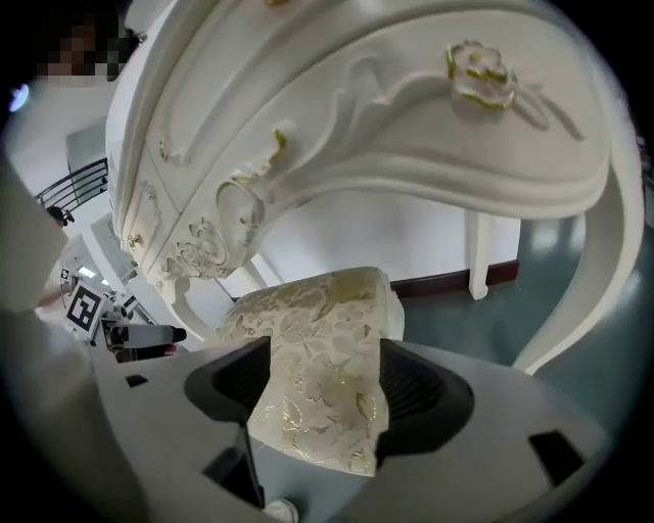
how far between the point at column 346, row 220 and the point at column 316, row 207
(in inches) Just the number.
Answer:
4.7
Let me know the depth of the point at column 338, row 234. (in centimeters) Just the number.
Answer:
57.4
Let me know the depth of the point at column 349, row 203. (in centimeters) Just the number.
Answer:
49.8
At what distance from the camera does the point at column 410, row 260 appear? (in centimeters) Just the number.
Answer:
53.8
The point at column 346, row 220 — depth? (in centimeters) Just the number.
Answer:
53.3
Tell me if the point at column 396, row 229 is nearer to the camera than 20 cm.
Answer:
No
